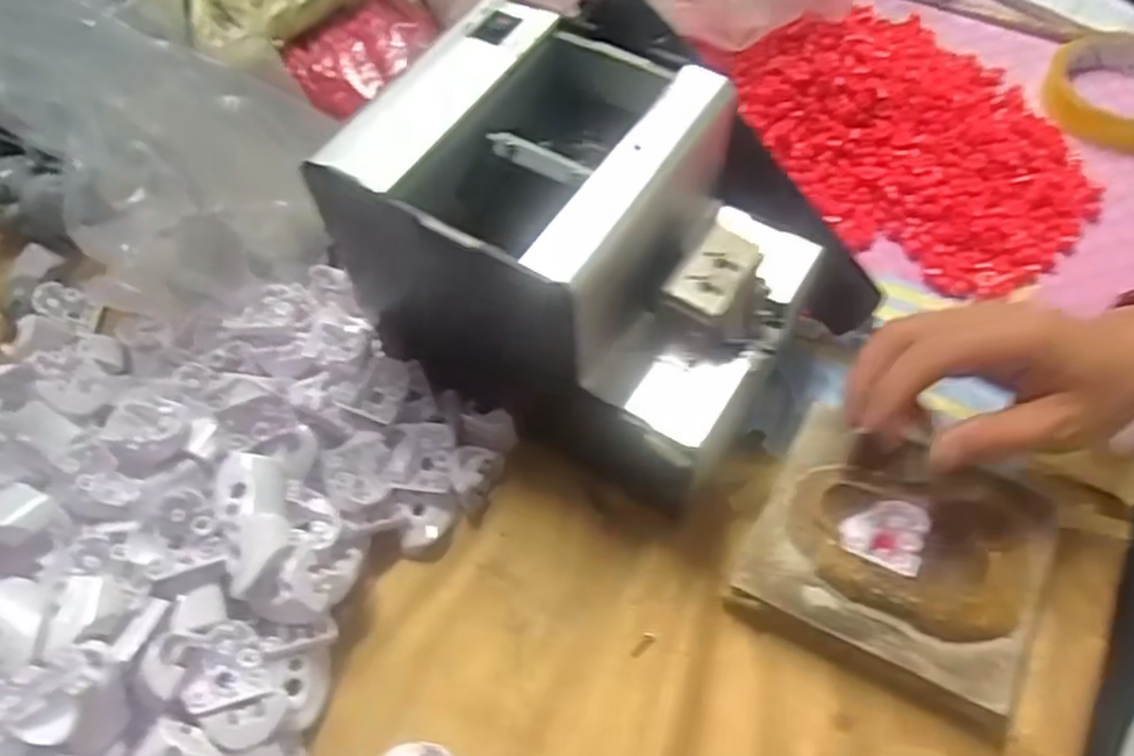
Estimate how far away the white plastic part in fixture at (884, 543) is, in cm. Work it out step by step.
Edges: (837, 531), (930, 531)
Physical span ≈ 4.0 cm
Span in the image = 930 − 837 = 93 px
Focal length ≈ 760 px
Depth = focal length × physical span ÷ span in the image = 760 × 4.0 ÷ 93 = 32.7 cm
